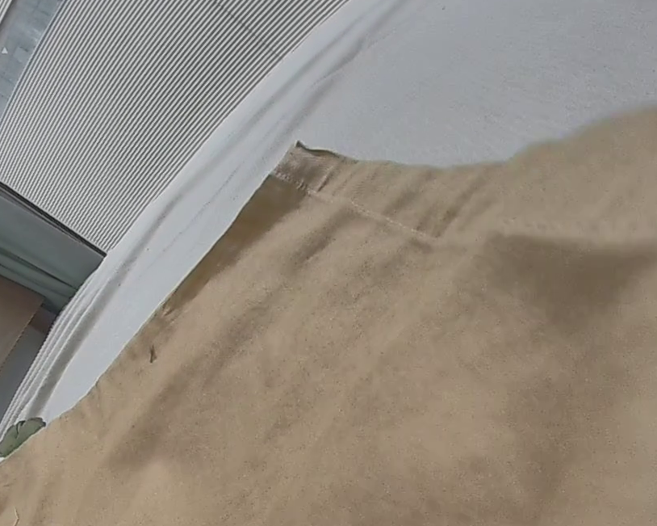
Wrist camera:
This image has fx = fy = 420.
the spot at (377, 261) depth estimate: 0.150 metres.
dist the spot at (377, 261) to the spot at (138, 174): 1.167 metres.
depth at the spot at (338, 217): 0.184 metres.
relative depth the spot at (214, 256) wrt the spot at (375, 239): 0.067 metres.
